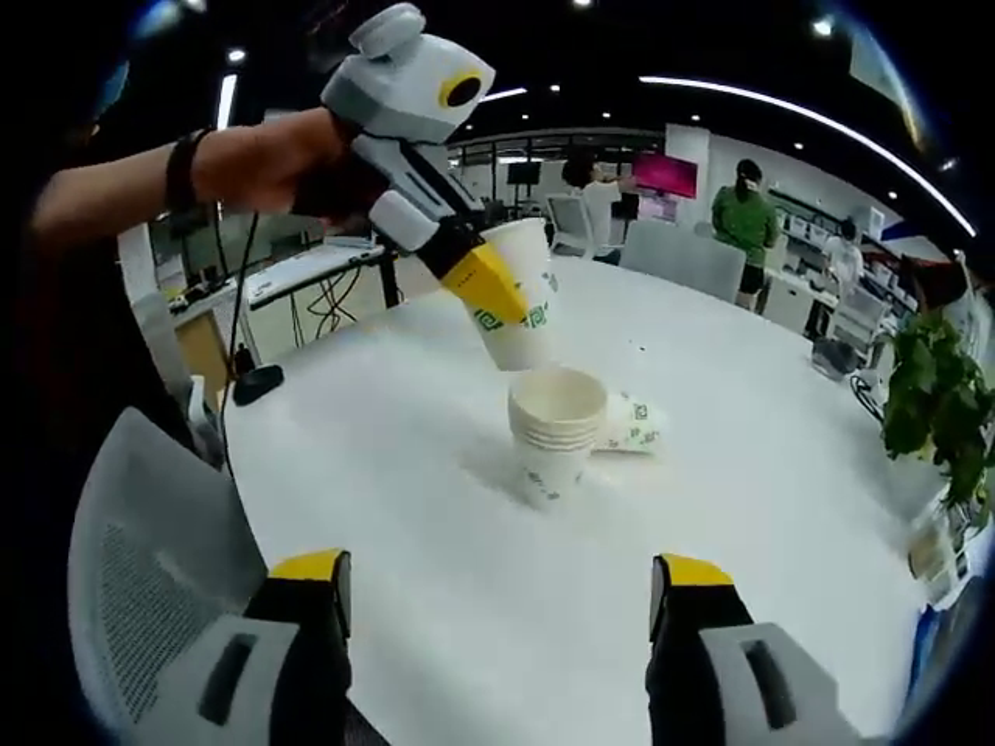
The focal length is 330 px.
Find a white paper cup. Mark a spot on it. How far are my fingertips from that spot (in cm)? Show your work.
Where the fingertips would meet: at (524, 532), depth: about 12.8 cm
White paper cup: at (633, 423), depth: about 29.9 cm
Ahead = object depth - fingertip depth = 29.9 - 12.8 = 17.1 cm
Right of the fingertips: about 12.1 cm
Down from the fingertips: about -3.1 cm
Total distance = sqrt(ahead^2 + right^2 + down^2) = sqrt(17.1^2 + 12.1^2 + (-3.1)^2) = 21.2 cm
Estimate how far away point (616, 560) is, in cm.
23.5
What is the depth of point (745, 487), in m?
0.280
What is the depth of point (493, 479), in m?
0.313
